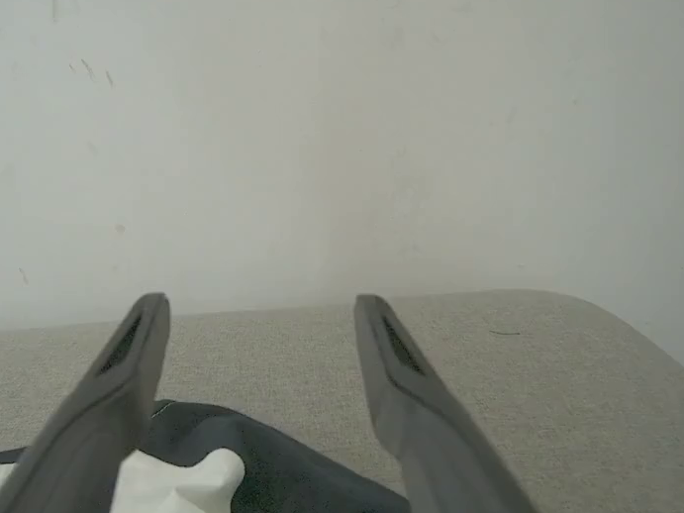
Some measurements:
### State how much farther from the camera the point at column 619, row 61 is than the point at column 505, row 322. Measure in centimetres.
7.9 centimetres

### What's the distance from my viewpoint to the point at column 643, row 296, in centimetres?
61.3 centimetres

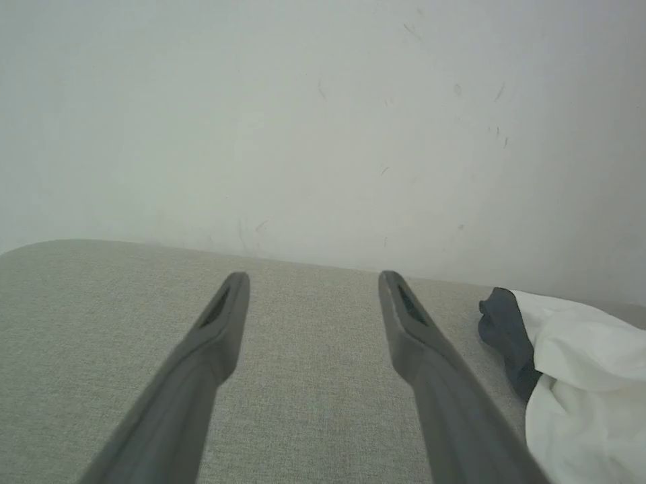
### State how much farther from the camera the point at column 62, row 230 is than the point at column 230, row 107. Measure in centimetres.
10.6 centimetres

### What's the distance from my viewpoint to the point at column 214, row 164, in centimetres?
55.1 centimetres

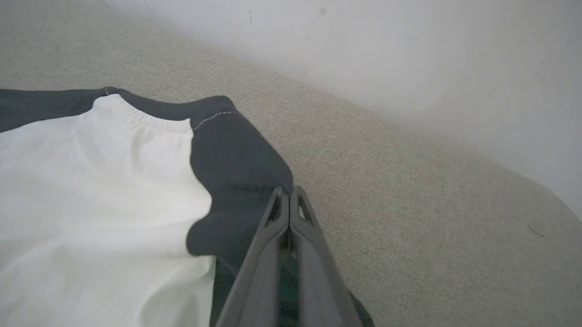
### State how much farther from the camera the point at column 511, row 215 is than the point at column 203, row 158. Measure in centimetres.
7.8 centimetres

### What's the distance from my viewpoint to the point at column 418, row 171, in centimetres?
24.9 centimetres

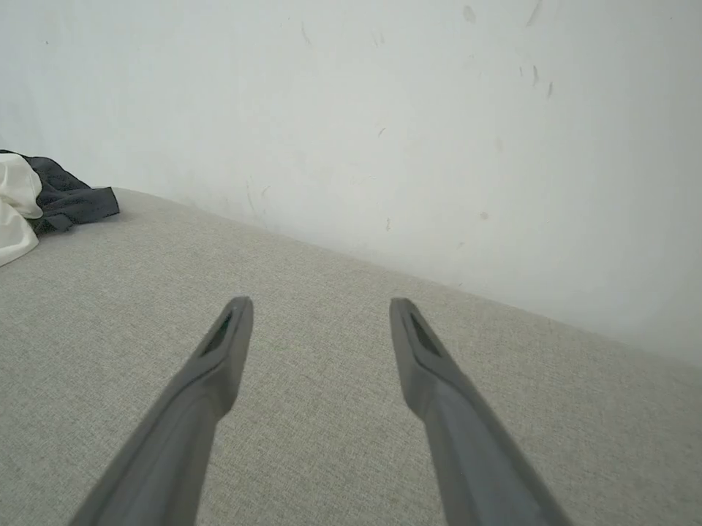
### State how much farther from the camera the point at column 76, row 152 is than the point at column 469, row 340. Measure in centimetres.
49.5 centimetres

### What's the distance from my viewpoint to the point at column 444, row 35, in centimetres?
39.2 centimetres

